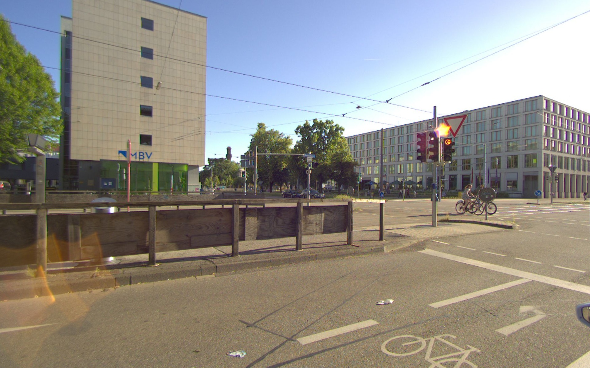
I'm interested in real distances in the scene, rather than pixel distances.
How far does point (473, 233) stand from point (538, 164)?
7851 cm

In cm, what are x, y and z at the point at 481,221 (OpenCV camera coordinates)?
(742, 139, 1221)

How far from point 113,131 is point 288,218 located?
115 ft

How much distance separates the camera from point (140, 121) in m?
35.4

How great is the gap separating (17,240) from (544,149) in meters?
91.7

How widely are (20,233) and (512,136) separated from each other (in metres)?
90.8

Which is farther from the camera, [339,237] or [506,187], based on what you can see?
[506,187]

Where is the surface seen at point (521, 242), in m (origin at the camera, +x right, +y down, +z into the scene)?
(6.20, 1.49, 8.36)

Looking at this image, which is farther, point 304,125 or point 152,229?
point 304,125

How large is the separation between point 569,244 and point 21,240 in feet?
38.6

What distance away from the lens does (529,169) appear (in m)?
71.3

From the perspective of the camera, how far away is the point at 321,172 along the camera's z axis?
206 ft

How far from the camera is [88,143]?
33.0 metres

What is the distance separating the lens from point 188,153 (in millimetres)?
38195

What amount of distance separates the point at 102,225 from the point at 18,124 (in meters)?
30.8

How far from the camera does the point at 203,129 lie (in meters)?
39.1

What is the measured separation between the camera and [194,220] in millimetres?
5408

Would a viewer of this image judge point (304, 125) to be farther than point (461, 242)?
Yes

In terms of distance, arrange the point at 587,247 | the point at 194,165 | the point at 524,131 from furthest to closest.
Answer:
the point at 524,131 > the point at 194,165 > the point at 587,247

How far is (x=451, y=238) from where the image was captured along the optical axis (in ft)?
28.3

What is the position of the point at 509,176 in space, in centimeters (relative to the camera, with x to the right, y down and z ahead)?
(5244, -225, 7487)

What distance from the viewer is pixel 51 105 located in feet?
90.8

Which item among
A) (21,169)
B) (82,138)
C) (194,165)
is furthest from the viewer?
(21,169)
